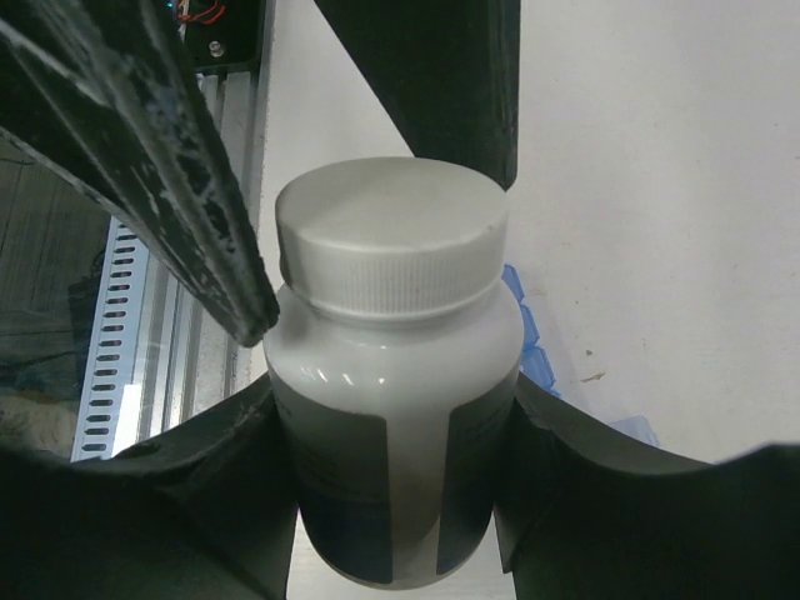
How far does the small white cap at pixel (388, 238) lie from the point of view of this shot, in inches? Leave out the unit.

2.9

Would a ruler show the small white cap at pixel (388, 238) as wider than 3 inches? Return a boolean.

False

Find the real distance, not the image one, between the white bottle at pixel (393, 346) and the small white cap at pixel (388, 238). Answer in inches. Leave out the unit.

0.7

